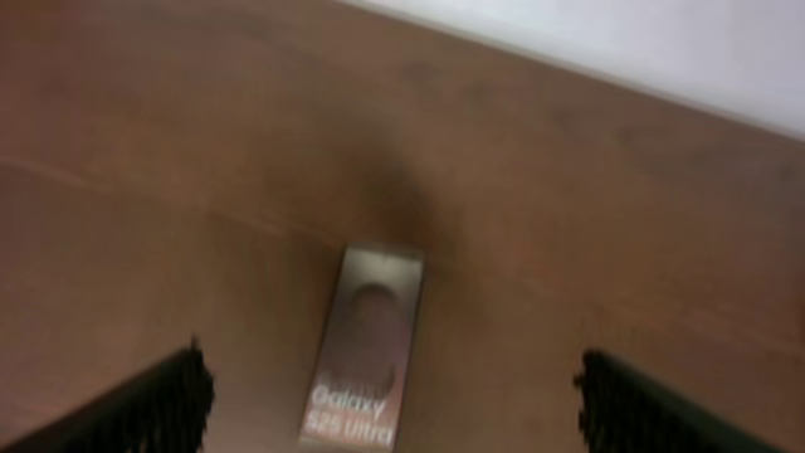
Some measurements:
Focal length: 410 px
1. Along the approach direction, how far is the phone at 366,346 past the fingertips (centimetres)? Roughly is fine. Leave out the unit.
20
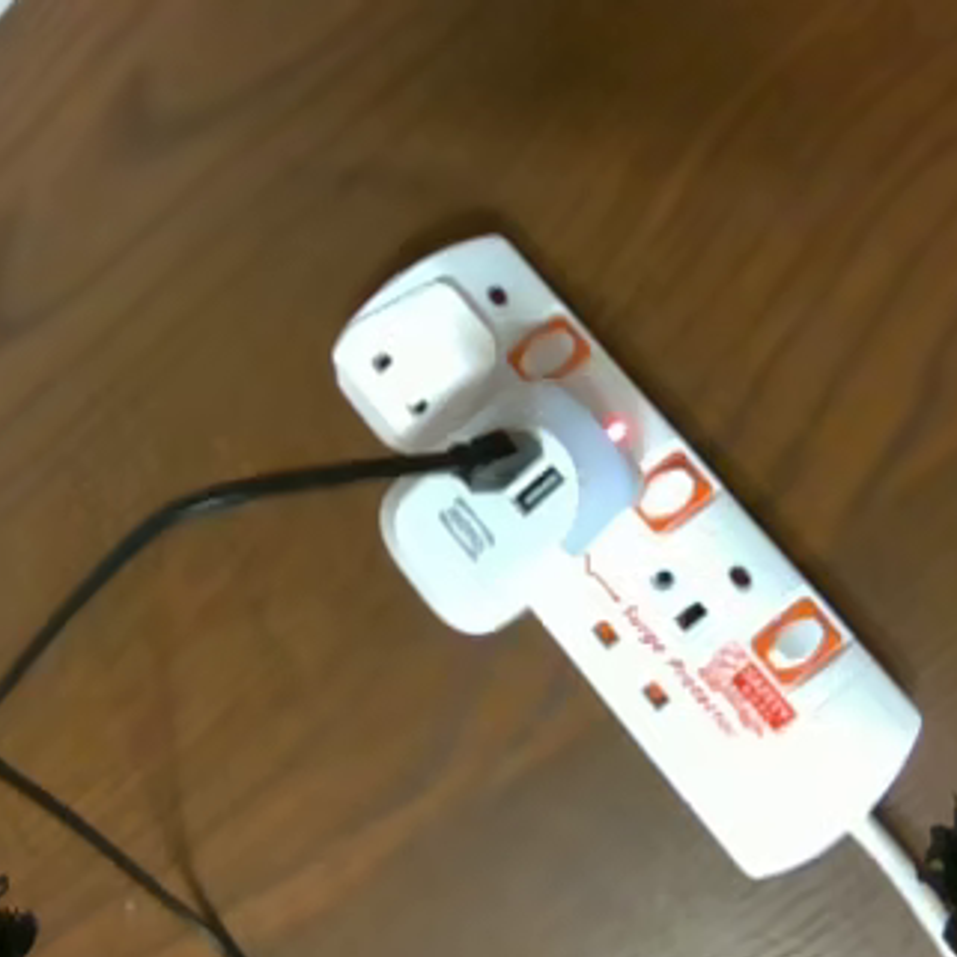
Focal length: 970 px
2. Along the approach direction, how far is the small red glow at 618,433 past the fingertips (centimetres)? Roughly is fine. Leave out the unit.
20
